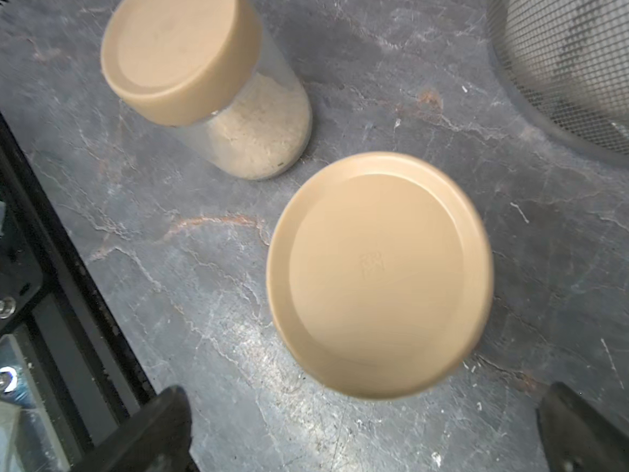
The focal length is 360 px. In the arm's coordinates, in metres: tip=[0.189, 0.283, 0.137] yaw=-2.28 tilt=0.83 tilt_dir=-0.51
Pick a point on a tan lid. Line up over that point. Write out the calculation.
Tan lid: pixel (180, 48)
Where the gripper would land: (383, 392)
Offset right in the picture: about -0.101 m
Offset up in the picture: about 0.140 m
Picture right, in the arm's axes = (cos(yaw), sin(yaw)) = (cos(-2.28), sin(-2.28)) = (-0.651, -0.759)
Picture up, in the arm's axes = (-sin(yaw), cos(yaw)) = (0.759, -0.651)
Move = offset right * picture right + offset up * picture up = -0.101 * (-0.651, -0.759) + 0.140 * (0.759, -0.651) = (0.172, -0.014) m
Goal = tip + move = (0.189, 0.283) + (0.172, -0.014) = (0.361, 0.269) m
Distance to move = sqrt(0.172^2 + (-0.014)^2) = 0.173 m
Lined up already (within 0.02 m)? 0.173 >= 0.02, so no
